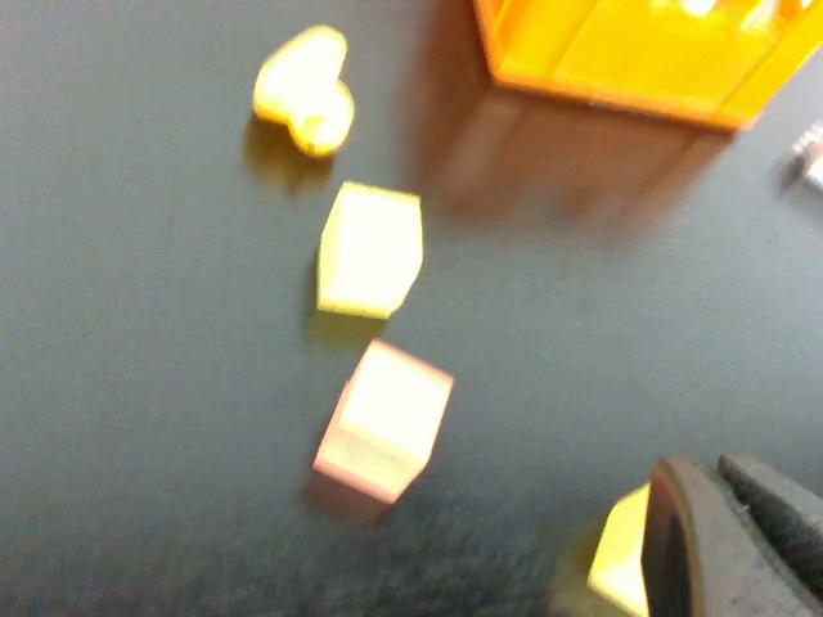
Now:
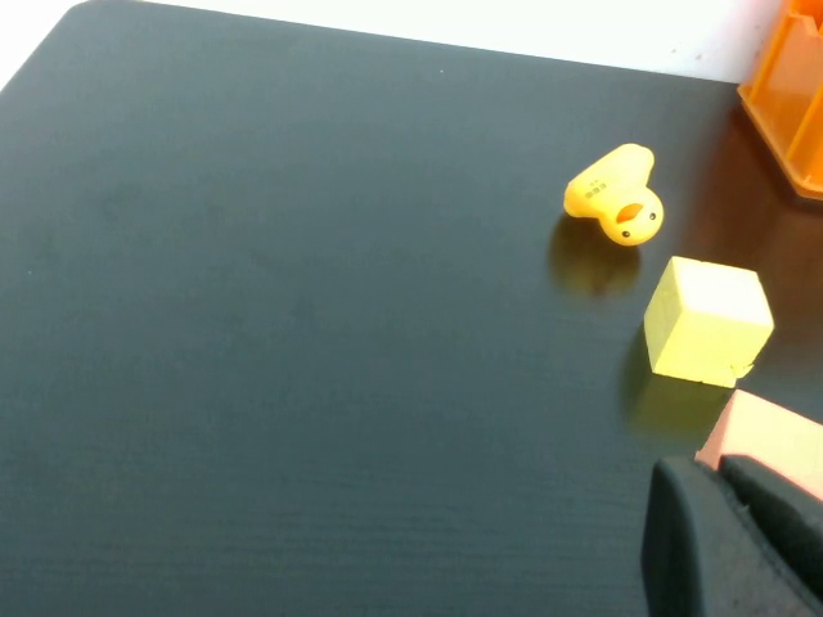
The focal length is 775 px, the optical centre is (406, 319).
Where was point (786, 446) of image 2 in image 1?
[400, 399]
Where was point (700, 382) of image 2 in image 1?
[359, 316]
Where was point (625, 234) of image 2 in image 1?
[310, 146]
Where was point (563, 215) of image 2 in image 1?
[253, 113]
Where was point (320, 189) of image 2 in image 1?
out of view
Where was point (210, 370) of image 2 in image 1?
out of view
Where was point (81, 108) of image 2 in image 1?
out of view
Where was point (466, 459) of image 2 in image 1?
[119, 418]
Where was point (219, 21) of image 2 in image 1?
out of view
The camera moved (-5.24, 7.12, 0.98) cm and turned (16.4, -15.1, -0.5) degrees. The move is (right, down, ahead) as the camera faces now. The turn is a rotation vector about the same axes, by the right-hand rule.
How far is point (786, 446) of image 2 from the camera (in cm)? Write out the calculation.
Same point in image 1: (400, 399)
Lens distortion: small
Corrected for the turn = (400, 399) rotated by (-16.4, 15.1, 0.5) degrees = (616, 646)
Disparity in y = 646 - 446 = 200 px
Pixels from centre = 646 - 319 = 327 px
Depth = (focal length * move down - pixels from centre * move ahead) / disparity = (775 * 7.12 - 327 * 0.98) / 200 = (5518 - 320.46) / 200 = 5197.54 / 200 = 26.0 cm
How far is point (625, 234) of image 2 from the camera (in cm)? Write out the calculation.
Same point in image 1: (310, 146)
Lens distortion: small
Corrected for the turn = (310, 146) rotated by (-16.4, 15.1, 0.5) degrees = (517, 372)
Disparity in y = 372 - 234 = 138 px
Pixels from centre = 372 - 319 = 53 px
Depth = (focal length * move down - pixels from centre * move ahead) / disparity = (775 * 7.12 - 53 * 0.98) / 138 = (5518 - 51.94) / 138 = 5466.06 / 138 = 39.6 cm
